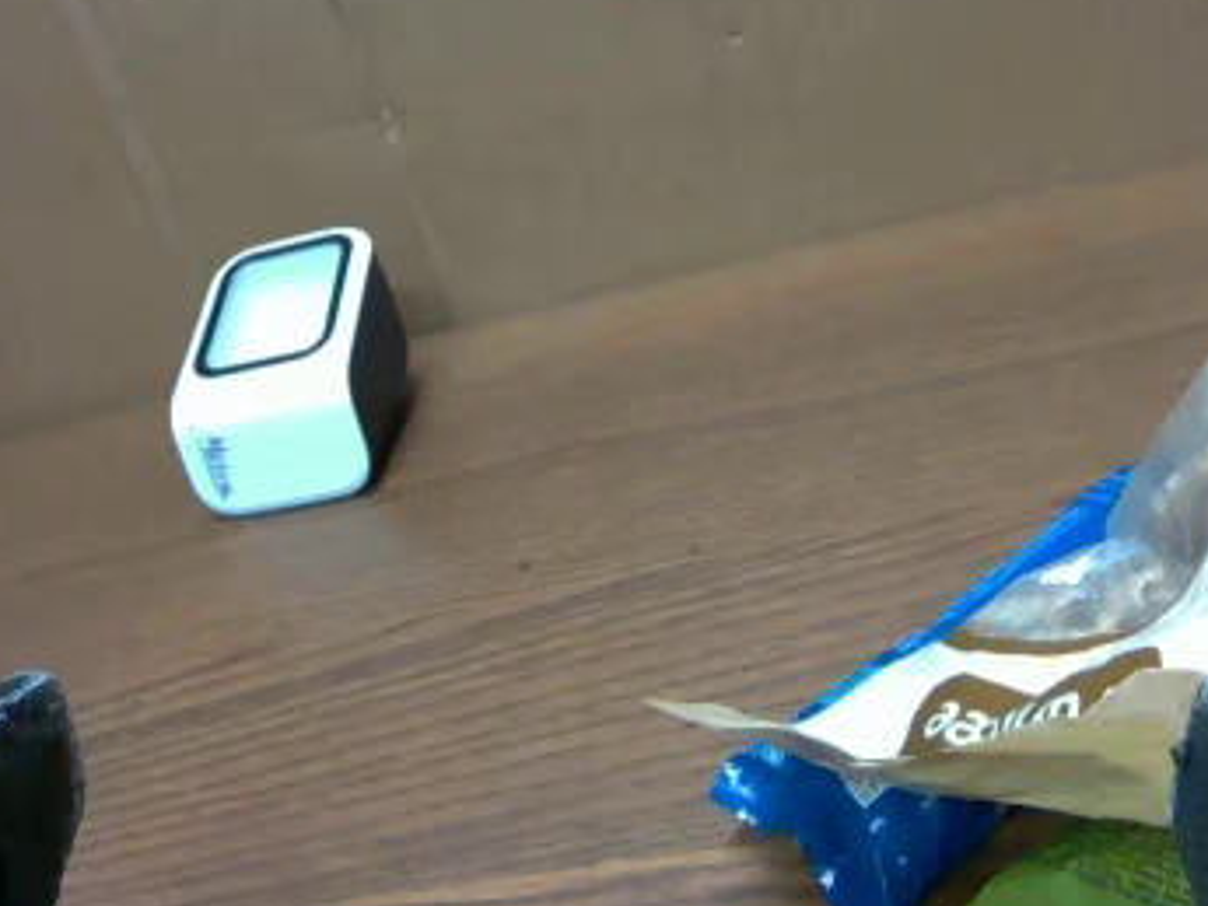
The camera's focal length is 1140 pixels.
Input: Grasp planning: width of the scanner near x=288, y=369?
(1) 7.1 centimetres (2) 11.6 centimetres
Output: 2
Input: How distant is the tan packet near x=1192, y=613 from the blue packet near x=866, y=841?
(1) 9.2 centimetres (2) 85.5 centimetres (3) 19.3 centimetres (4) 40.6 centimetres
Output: 1
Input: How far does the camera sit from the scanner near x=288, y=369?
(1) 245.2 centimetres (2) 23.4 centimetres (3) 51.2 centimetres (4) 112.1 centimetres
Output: 3
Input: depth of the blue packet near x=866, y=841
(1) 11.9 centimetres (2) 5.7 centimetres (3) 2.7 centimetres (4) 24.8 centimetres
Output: 4
